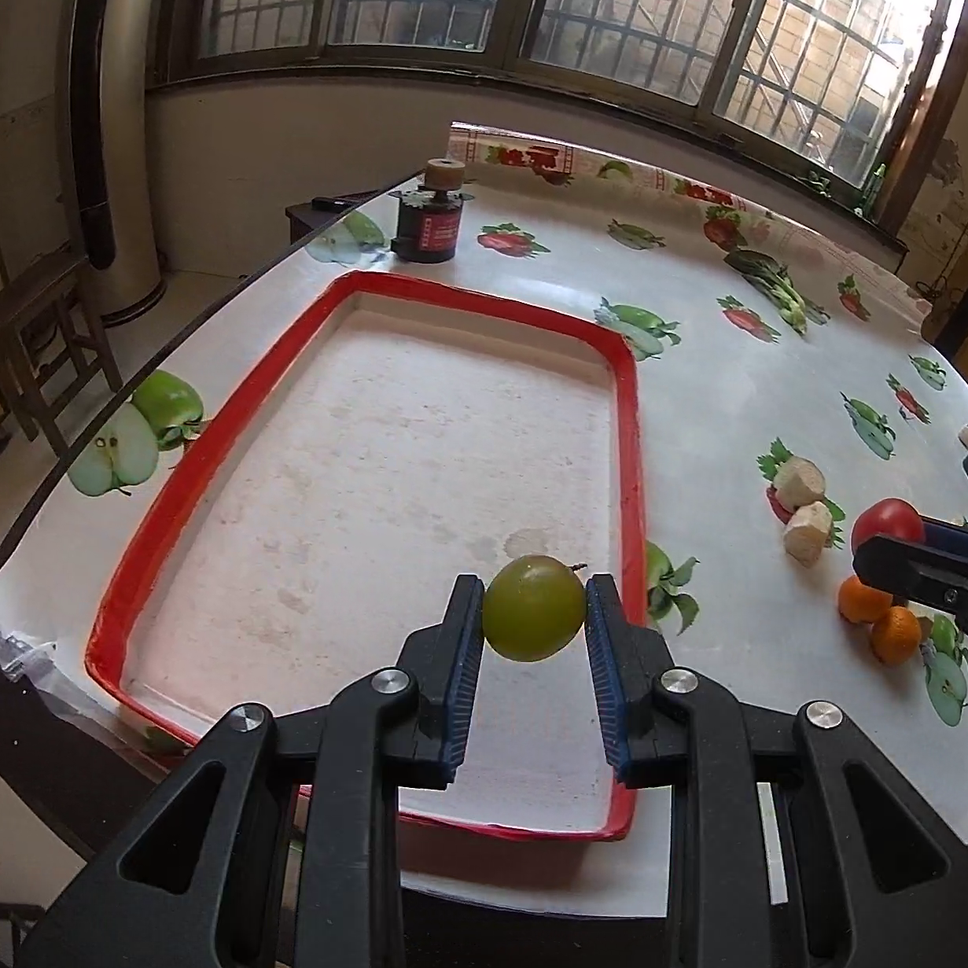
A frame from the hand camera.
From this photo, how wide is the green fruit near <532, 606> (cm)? 2.5 cm
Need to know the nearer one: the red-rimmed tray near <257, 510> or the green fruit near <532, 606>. the green fruit
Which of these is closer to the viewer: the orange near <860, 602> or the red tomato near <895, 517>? the red tomato
